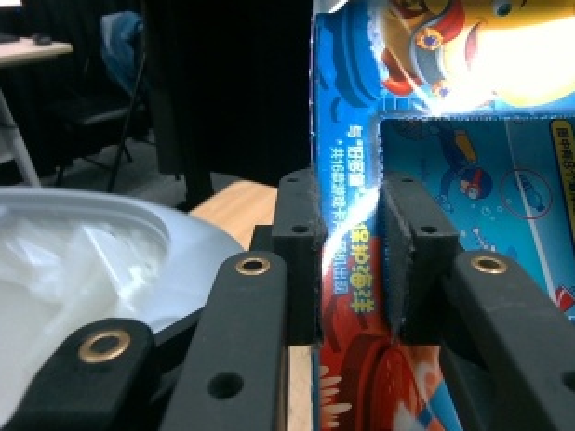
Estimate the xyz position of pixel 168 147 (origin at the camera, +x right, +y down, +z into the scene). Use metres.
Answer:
(-0.501, -0.289, 1.758)

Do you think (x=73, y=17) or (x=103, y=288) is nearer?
(x=103, y=288)

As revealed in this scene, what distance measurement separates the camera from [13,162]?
204.9cm

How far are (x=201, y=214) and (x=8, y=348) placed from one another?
1.405ft

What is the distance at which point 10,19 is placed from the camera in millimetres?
1873

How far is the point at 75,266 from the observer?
0.659ft

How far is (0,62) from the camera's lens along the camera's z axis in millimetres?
1424

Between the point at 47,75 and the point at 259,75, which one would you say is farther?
the point at 47,75

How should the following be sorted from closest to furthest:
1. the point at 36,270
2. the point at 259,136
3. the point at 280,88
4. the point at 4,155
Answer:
the point at 36,270, the point at 280,88, the point at 259,136, the point at 4,155

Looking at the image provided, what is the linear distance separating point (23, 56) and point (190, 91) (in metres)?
0.564

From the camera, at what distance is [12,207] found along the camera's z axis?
7.77 inches

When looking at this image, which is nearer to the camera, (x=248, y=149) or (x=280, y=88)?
(x=280, y=88)

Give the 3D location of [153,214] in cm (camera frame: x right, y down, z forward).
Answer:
(-5.6, 0.0, 17.4)

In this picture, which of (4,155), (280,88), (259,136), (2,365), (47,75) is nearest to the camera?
(2,365)

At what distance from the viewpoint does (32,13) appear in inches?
76.93

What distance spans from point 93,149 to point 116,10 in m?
0.771

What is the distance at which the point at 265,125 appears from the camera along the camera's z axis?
1500 mm

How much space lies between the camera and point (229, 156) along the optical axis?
5.617 ft

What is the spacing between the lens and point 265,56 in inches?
53.02

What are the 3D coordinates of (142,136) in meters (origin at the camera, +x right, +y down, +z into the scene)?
(-0.850, -0.467, 2.453)

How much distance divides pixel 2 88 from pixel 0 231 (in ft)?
7.130

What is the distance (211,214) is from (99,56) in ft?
6.329

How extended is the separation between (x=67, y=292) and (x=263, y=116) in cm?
133.8
